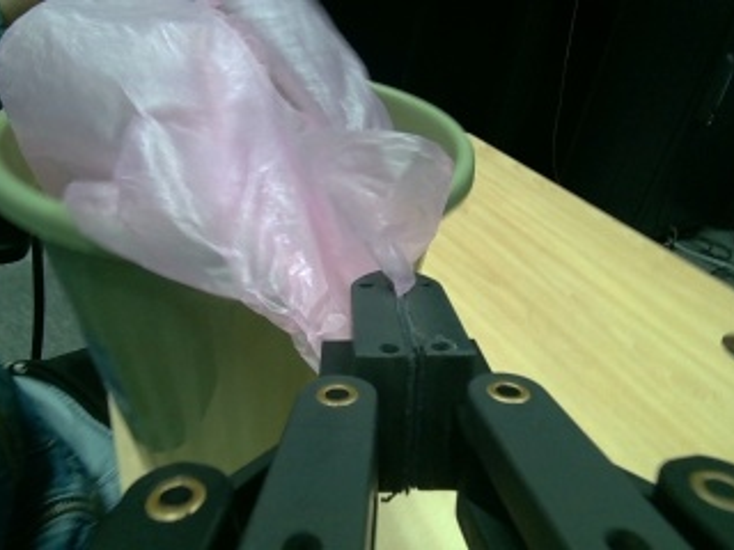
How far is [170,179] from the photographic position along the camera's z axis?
124mm

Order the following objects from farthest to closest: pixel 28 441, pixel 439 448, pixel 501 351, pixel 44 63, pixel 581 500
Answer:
1. pixel 501 351
2. pixel 28 441
3. pixel 44 63
4. pixel 439 448
5. pixel 581 500

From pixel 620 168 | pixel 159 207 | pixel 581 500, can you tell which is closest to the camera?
pixel 581 500

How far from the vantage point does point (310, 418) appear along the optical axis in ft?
0.216

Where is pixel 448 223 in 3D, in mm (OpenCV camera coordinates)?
(95, -61, 591)

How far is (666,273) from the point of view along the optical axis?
1.807ft

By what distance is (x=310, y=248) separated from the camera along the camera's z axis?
0.407 ft

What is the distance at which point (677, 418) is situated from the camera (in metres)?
0.379

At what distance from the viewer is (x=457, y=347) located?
0.083 meters

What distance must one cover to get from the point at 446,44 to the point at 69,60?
1704mm

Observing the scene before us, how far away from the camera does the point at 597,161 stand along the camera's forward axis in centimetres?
172.2

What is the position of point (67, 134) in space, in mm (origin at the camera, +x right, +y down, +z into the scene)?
(-96, -45, 155)

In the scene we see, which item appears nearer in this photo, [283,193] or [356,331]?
[356,331]

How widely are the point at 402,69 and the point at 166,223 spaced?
5.595 ft

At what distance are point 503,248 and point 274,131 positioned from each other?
445 mm

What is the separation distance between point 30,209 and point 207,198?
0.198ft

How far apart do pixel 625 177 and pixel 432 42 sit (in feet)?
2.603

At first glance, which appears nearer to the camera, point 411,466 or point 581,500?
point 581,500

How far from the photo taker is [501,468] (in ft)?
0.201

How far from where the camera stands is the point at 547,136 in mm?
1749

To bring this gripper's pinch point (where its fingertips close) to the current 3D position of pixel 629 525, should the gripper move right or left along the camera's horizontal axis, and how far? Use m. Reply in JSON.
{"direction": "right", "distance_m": 0.021}

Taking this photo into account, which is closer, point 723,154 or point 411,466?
point 411,466

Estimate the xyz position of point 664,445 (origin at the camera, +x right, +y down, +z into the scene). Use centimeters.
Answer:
(20.9, 12.1, 35.7)

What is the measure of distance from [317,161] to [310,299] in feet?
0.160

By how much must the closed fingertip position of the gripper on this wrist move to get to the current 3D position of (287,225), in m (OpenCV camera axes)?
(-0.025, -0.019, 0.014)

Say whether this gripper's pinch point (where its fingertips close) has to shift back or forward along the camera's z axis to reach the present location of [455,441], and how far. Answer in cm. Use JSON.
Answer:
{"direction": "back", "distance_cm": 3.2}

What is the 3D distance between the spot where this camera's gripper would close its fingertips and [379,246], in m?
0.018
